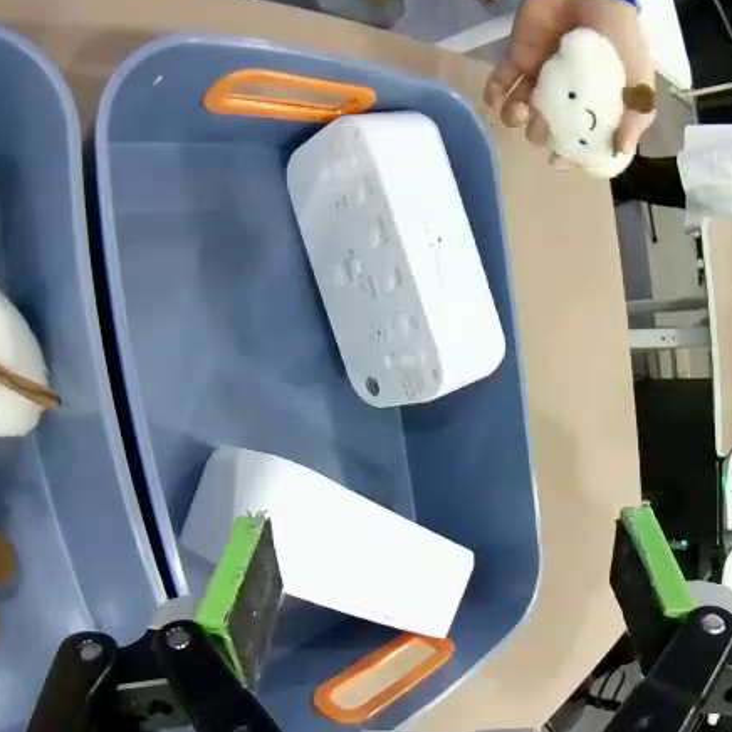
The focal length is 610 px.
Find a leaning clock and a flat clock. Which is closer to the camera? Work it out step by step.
Leaning clock: at (392, 257), depth ≈ 26.6 cm
Flat clock: at (331, 546), depth ≈ 22.5 cm
Comparison: 22.5 < 26.6
Answer: flat clock
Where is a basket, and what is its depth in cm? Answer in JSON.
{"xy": [232, 373], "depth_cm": 27.8}
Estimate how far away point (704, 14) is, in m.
2.524
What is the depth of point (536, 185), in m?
0.510
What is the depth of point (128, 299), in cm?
23.6
